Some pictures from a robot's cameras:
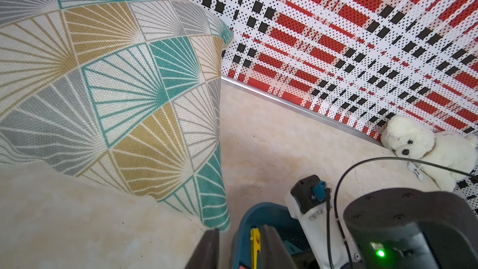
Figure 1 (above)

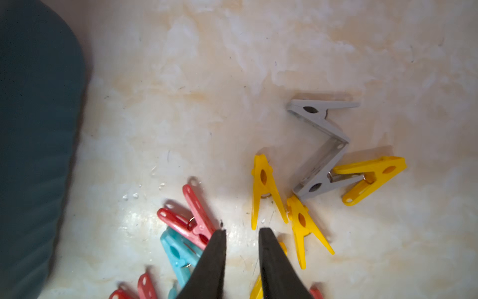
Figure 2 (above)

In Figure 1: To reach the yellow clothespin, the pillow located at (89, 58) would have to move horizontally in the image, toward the right.
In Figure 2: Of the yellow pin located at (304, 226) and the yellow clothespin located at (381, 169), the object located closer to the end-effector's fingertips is the yellow pin.
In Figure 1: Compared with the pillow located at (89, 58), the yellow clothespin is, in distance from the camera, farther.
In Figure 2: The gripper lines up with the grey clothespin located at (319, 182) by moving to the right.
